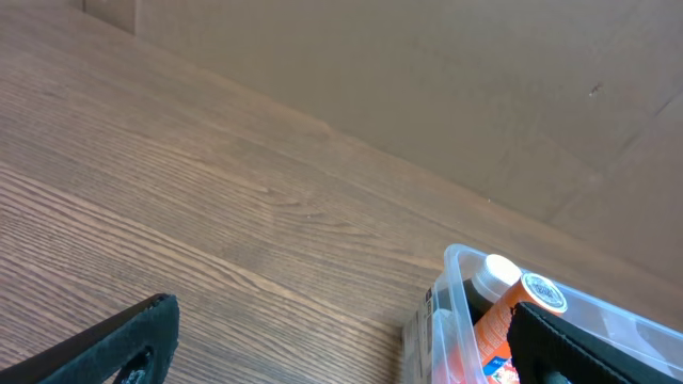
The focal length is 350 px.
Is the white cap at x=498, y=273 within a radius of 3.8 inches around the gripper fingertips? no
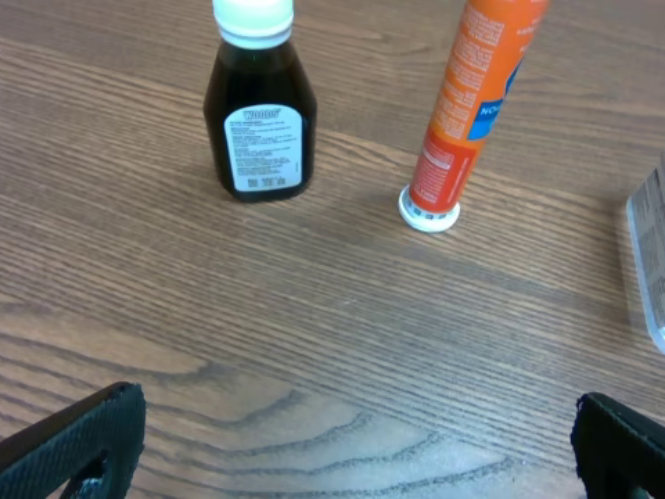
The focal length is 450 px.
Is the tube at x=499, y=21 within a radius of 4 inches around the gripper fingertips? no
